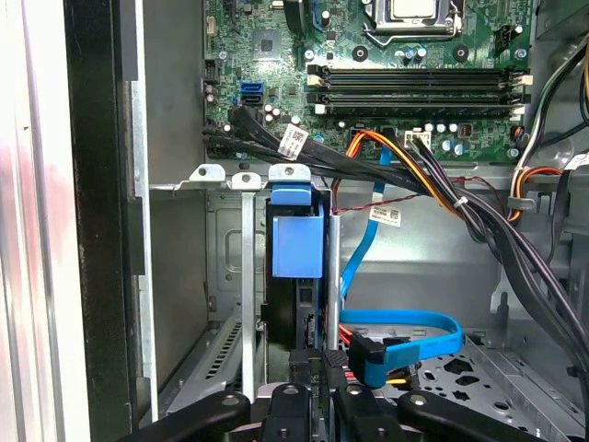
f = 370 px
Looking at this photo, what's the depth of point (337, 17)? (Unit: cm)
about 27.7 cm
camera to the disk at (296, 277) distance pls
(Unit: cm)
about 15.7 cm
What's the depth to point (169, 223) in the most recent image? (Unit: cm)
about 22.5 cm
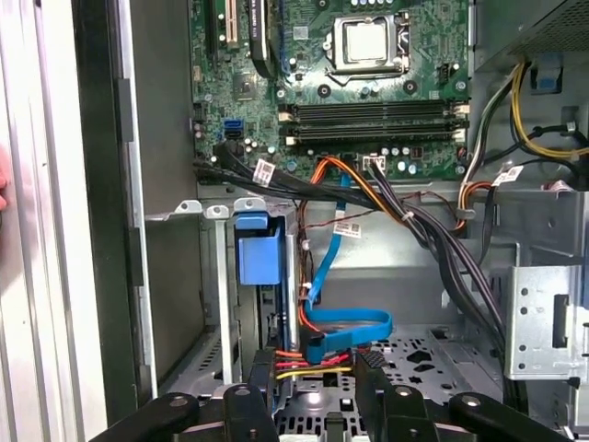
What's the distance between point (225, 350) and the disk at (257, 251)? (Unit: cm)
about 6.2 cm
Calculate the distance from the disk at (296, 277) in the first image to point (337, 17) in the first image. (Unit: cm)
about 22.0 cm
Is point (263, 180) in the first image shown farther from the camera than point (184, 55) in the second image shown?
no
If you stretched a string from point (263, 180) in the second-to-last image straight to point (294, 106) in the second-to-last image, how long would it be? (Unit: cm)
about 14.8 cm
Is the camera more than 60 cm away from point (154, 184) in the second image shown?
no
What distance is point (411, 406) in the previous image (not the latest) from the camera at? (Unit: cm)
about 10.3 cm
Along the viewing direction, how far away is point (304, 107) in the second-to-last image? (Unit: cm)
about 28.3 cm
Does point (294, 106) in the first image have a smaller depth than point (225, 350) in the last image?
no
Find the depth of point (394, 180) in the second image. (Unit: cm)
about 33.2 cm
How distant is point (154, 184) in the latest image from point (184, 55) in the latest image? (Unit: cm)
about 13.9 cm
